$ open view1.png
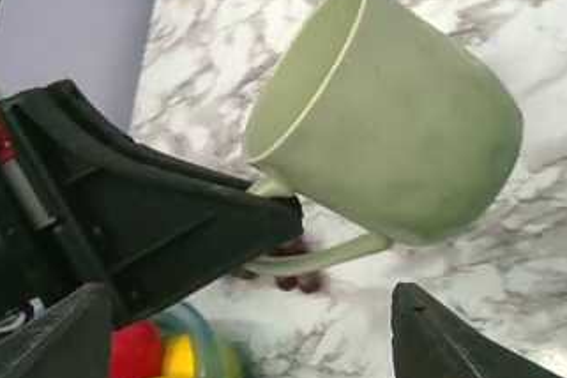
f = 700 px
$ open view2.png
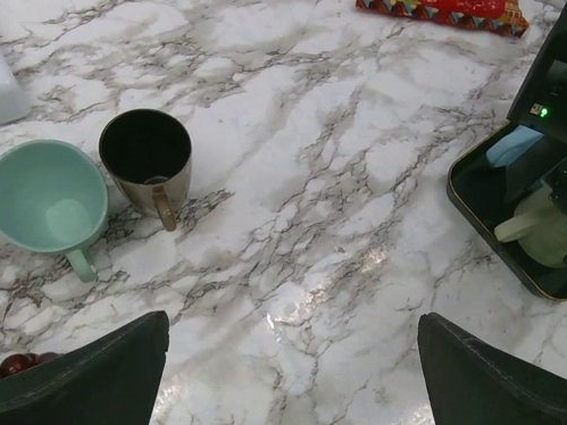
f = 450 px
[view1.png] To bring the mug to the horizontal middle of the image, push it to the left.
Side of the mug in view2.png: left.
